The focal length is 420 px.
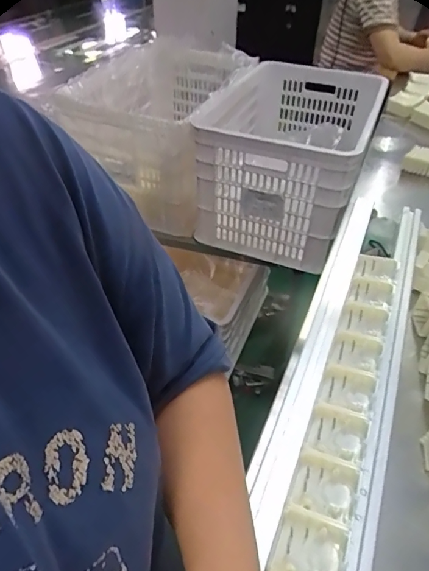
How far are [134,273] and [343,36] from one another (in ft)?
6.14

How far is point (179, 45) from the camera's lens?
1402 millimetres

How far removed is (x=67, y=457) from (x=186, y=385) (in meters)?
0.14

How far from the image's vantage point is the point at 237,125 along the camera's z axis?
121.7 centimetres

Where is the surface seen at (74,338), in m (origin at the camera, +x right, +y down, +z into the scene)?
(-0.070, 0.027, 0.213)

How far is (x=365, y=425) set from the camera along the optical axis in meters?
0.38

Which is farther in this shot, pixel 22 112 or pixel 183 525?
pixel 183 525

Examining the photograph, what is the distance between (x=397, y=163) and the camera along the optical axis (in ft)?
3.88

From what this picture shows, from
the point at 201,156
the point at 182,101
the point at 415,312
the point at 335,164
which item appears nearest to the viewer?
the point at 415,312

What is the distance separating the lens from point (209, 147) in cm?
93.3

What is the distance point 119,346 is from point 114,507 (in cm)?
8.3

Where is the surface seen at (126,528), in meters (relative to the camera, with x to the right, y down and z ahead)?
(-0.047, 0.129, 0.226)

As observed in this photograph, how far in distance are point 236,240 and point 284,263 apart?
13.5cm

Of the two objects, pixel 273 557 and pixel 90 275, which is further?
pixel 273 557

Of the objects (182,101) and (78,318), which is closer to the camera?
(78,318)

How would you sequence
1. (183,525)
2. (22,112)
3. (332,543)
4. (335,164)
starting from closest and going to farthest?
(22,112) → (183,525) → (332,543) → (335,164)

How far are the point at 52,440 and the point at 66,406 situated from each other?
16 mm

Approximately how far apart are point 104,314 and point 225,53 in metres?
1.27

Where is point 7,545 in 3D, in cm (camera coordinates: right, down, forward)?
(-9.0, 11.4, 18.5)

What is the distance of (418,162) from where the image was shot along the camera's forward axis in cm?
108.2

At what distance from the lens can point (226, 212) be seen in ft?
3.36

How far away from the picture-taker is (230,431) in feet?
1.08

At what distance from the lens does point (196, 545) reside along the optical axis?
0.914ft
